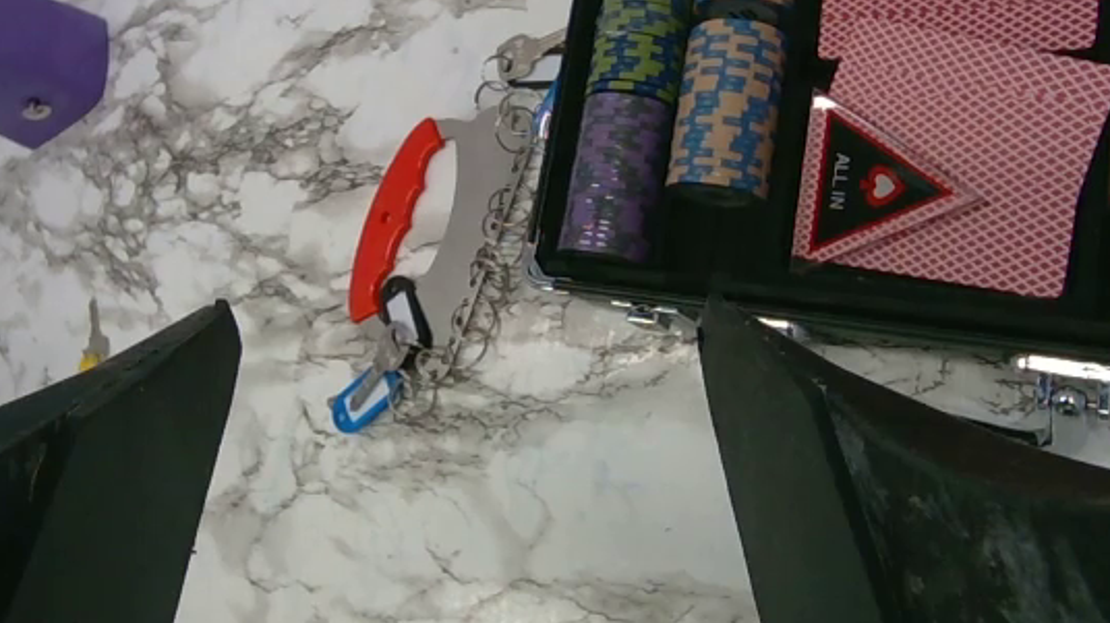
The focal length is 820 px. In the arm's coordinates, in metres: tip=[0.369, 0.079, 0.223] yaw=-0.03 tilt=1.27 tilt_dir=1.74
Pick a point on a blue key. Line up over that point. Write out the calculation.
Blue key: at (363, 400)
Where the gripper would land: (775, 414)
Gap right in the picture ≈ -0.205 m
Gap up in the picture ≈ 0.020 m
Picture right, in the arm's axes = (cos(yaw), sin(yaw)) = (cos(-0.03), sin(-0.03)) = (1.000, -0.030)
Picture up, in the arm's axes = (-sin(yaw), cos(yaw)) = (0.030, 1.000)
Move = gap right × picture right + gap up × picture up = -0.205 × (1.000, -0.030) + 0.020 × (0.030, 1.000) = (-0.204, 0.026) m
Target = tip + move = (0.369, 0.079) + (-0.204, 0.026) = (0.165, 0.105) m
Length of the move = √((-0.204)² + 0.026²) = 0.206 m
Already lined up (within 0.02 m)? 0.206 ≥ 0.02, so no
